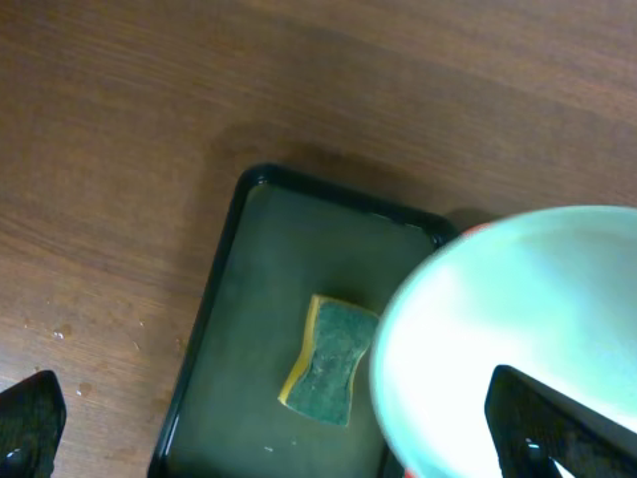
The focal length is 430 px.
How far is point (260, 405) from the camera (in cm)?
35.9
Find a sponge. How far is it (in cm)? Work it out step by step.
Position in the image: (340, 325)
Opposite edges: (310, 418), (346, 302)
Apparent size = sqrt((346 - 310)^2 + (418 - 302)^2) = 121 px
Physical size: about 9.5 cm
Depth = focal length * physical size / apparent size = 430 * 9.5 / 121 = 33.8 cm
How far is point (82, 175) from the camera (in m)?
0.369
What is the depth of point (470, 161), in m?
0.393
